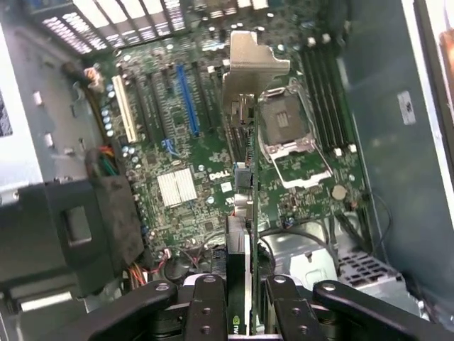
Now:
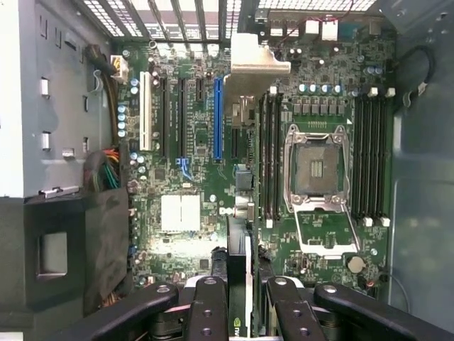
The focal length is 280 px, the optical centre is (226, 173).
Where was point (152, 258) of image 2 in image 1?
[163, 233]
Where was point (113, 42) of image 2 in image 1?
[84, 58]
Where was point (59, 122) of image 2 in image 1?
[56, 125]
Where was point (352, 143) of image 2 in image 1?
[307, 90]
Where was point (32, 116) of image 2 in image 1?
[34, 121]
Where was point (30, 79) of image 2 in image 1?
[26, 92]
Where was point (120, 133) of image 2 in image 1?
[109, 133]
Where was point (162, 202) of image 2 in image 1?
[159, 182]
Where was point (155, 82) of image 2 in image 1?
[127, 83]
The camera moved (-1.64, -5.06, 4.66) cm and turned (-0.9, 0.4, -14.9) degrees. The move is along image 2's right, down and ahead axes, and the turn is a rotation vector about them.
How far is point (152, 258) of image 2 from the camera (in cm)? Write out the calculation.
In image 1: (163, 233)
Lens distortion: small
With the camera's turn undone = (163, 233) rotated by (0.9, -0.4, 14.9) degrees = (148, 210)
Parallax in y = 210 − 258 = -48 px
Pixels from centre = 210 − 173 = 37 px
Depth = (focal length × move down − pixels from centre × move ahead) ÷ parallax = (280 × (-5.06) − 37 × 4.66) ÷ (-48) = (-1416.8 − 172.42) ÷ (-48) = -1589.22 ÷ (-48) = 33.1 cm
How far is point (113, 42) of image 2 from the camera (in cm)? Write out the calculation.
In image 1: (84, 58)
Lens distortion: small
With the camera's turn undone = (84, 58) rotated by (0.9, -0.4, 14.9) degrees = (116, 19)
Parallax in y = 19 − 42 = -23 px
Pixels from centre = 19 − 173 = -154 px
Depth = (focal length × move down − pixels from centre × move ahead) ÷ parallax = (280 × (-5.06) − (-154) × 4.66) ÷ (-23) = (-1416.8 − (-717.64)) ÷ (-23) = -699.16 ÷ (-23) = 30.4 cm
